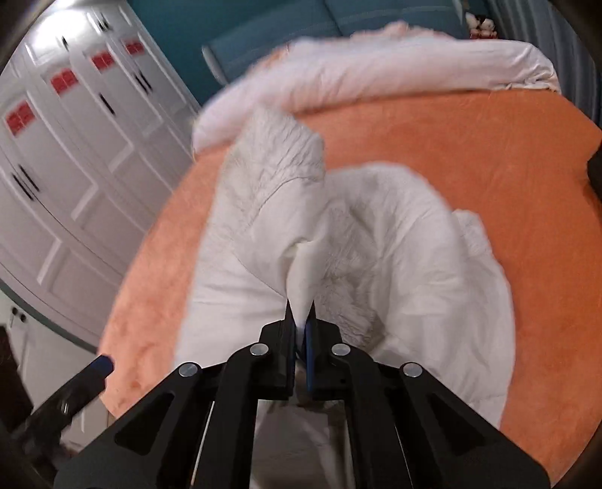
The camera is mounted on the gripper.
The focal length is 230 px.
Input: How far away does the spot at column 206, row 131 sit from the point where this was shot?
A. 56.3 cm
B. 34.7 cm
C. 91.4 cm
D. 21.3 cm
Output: C
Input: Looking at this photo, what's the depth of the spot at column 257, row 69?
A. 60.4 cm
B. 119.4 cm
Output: B
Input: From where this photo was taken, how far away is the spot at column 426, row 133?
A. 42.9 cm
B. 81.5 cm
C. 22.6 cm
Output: A
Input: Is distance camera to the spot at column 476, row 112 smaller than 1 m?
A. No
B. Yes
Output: B
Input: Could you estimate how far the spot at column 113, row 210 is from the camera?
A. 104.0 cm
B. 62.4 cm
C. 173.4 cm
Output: A
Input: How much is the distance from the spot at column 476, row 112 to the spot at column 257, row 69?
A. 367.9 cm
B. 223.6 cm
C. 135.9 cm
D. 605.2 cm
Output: C
